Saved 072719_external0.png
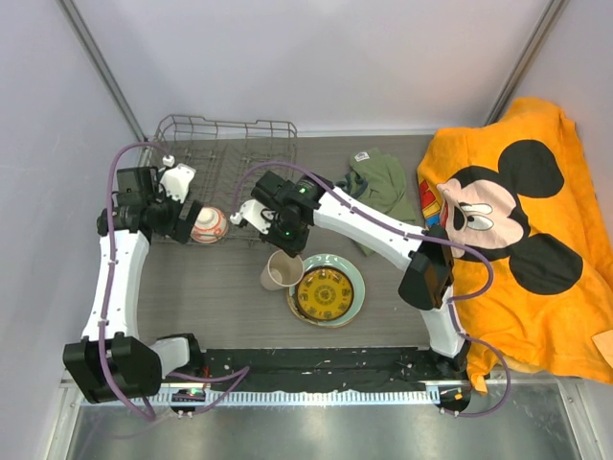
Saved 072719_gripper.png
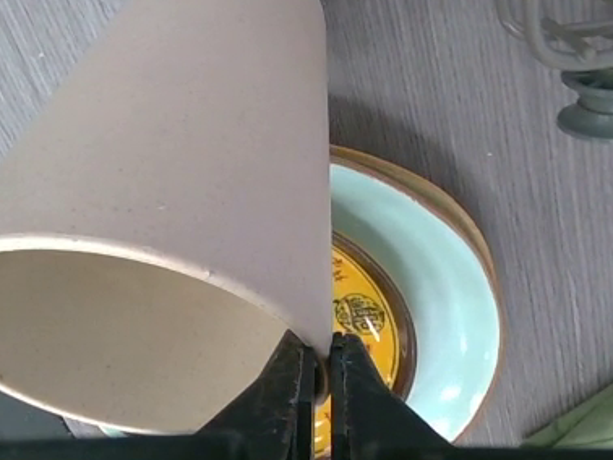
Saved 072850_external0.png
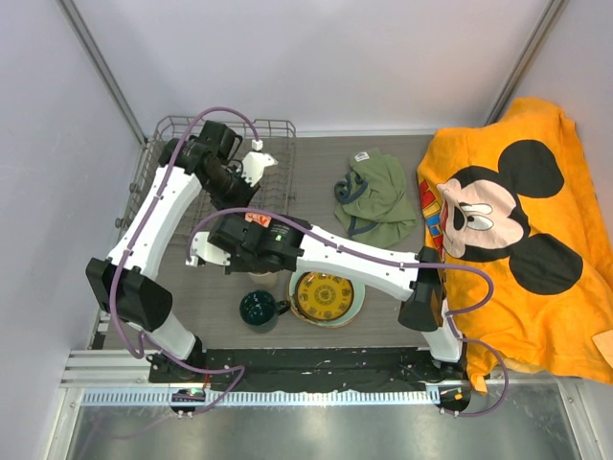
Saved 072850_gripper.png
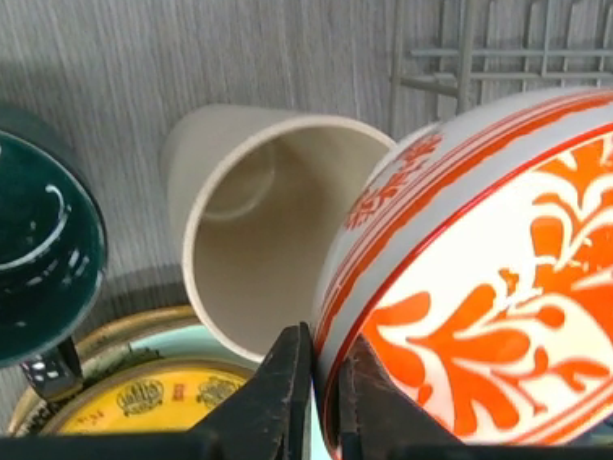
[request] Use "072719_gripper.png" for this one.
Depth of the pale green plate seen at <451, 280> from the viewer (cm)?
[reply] about 26.4 cm
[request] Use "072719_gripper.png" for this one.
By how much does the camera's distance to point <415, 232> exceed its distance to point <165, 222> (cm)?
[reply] about 14.4 cm
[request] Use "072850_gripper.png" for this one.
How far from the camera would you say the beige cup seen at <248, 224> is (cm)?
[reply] about 32.6 cm
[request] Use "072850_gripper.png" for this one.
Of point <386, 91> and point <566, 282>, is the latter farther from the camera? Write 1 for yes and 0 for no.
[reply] 0
